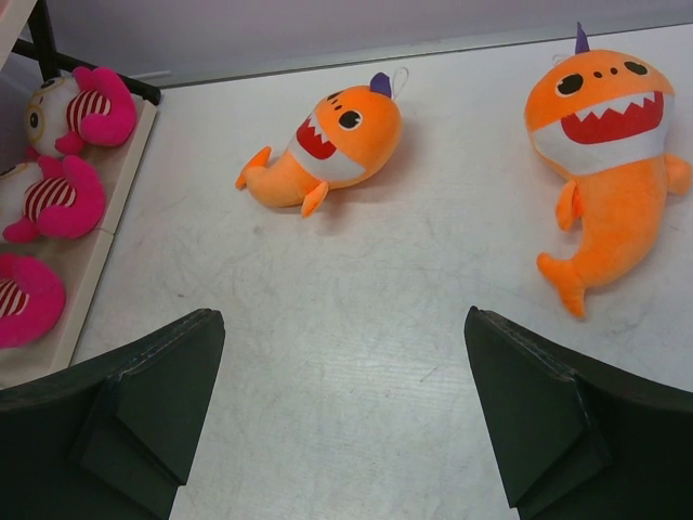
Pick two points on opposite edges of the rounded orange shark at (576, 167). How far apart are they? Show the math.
Physical span ≈ 12.7 cm
Edges: (531, 139), (660, 220)
Span in the image = sqrt((660 - 531)^2 + (220 - 139)^2) = 152 px
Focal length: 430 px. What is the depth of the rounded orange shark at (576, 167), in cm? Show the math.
Distance = focal length * physical span / span in the image = 430 * 12.7 / 152 = 35.9 cm
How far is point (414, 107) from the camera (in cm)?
53.1
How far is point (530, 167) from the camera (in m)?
0.45
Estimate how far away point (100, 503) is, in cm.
7.9
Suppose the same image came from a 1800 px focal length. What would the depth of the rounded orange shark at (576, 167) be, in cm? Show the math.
Distance = focal length * physical span / span in the image = 1800 * 12.7 / 152 = 150.4 cm
